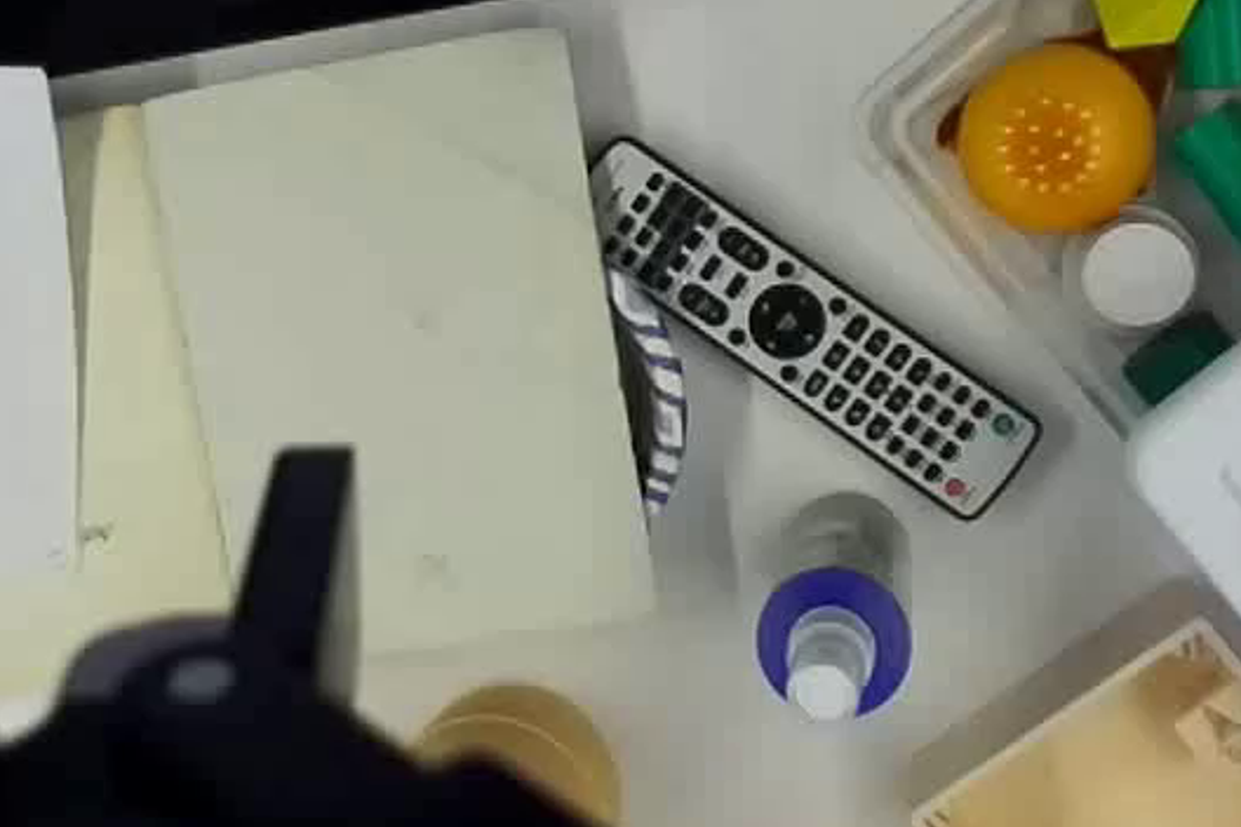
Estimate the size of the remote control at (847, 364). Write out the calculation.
Actual size ~ 20.0 cm
Edges: (594, 189), (1009, 476)
Size in pixels = sqrt((1009 - 594)**2 + (476 - 189)**2) = 505 px
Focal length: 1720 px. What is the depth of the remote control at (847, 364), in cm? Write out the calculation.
Distance from the camera = focal length * actual size / size in pixels = 1720 * 20.0 / 505 = 68.1 cm
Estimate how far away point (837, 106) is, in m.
0.693
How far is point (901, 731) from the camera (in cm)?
71.5
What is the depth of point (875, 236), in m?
0.696
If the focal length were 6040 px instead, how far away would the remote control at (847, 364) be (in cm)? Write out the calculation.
Distance from the camera = focal length * actual size / size in pixels = 6040 * 20.0 / 505 = 239.2 cm
